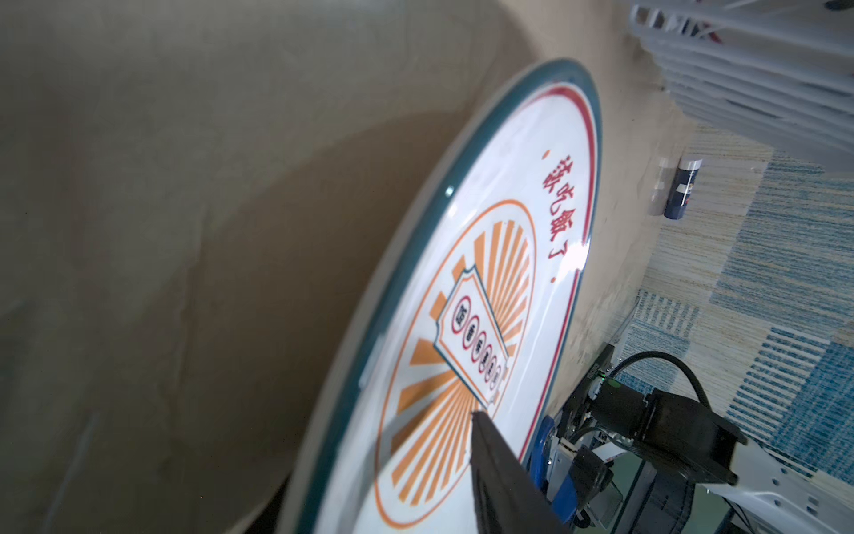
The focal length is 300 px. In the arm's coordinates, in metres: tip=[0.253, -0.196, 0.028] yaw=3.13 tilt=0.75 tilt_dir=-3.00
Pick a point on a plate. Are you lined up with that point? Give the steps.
Plate: pixel (452, 345)
Going straight down, the gripper lands at: (407, 430)
Offset right in the image ≈ 0.023 m
Offset up in the image ≈ 0.018 m
Image right, in the arm's axes = (cos(yaw), sin(yaw)) = (cos(3.13), sin(3.13)) = (-1.000, 0.012)
Image up, in the arm's axes = (-sin(yaw), cos(yaw)) = (-0.012, -1.000)
Move = offset right * image right + offset up * image up = 0.023 * (-1.000, 0.012) + 0.018 * (-0.012, -1.000) = (-0.023, -0.018) m
New position = tip + move = (0.253, -0.196) + (-0.023, -0.018) = (0.230, -0.214) m
Length of the move = sqrt((-0.023)^2 + (-0.018)^2) = 0.029 m
Lined up (within 0.02 m)? 0.029 >= 0.02, so no
